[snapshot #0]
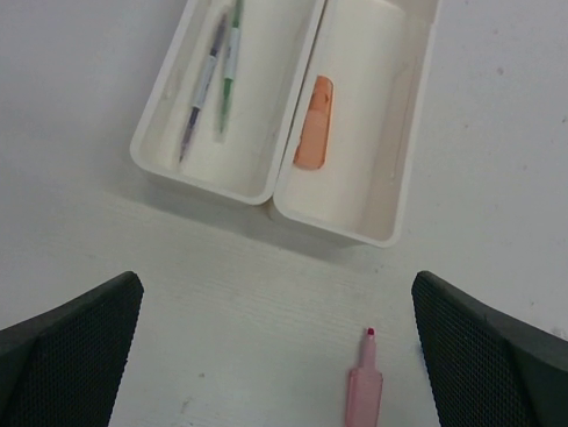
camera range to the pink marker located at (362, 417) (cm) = 34.1
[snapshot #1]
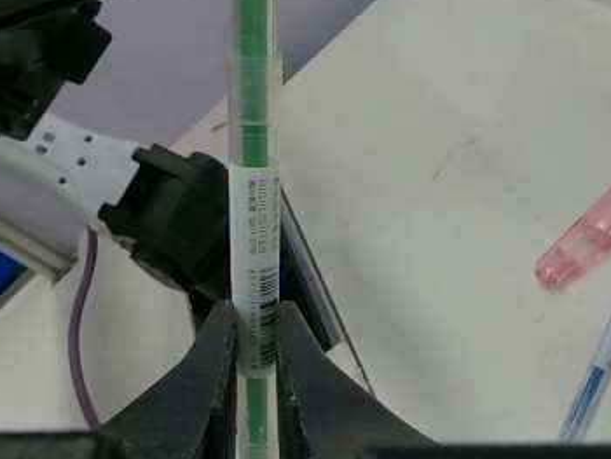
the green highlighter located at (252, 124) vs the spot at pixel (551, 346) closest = green highlighter located at (252, 124)
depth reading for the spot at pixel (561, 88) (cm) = 47.9
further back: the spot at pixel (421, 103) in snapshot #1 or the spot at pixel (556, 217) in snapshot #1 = spot at pixel (421, 103) in snapshot #1
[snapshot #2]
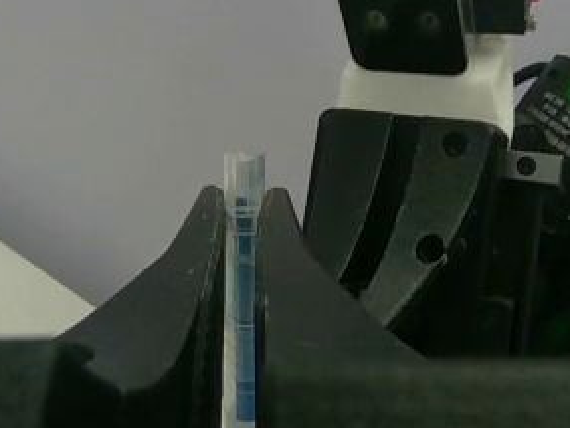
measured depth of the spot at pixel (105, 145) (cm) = 80.0
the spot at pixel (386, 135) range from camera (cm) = 23.3
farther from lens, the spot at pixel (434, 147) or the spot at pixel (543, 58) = spot at pixel (543, 58)
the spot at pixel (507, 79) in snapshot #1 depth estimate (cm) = 51.6
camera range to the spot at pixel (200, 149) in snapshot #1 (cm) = 74.6
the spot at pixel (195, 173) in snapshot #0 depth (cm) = 36.2
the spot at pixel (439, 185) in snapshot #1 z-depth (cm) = 50.4
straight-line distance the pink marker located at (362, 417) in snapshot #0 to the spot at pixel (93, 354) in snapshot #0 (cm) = 27.9
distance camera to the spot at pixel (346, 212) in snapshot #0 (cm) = 38.6
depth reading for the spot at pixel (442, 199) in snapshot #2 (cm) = 21.7
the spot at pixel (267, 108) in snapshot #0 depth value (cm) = 39.1
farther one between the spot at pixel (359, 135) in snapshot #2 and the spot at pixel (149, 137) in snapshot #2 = spot at pixel (149, 137) in snapshot #2
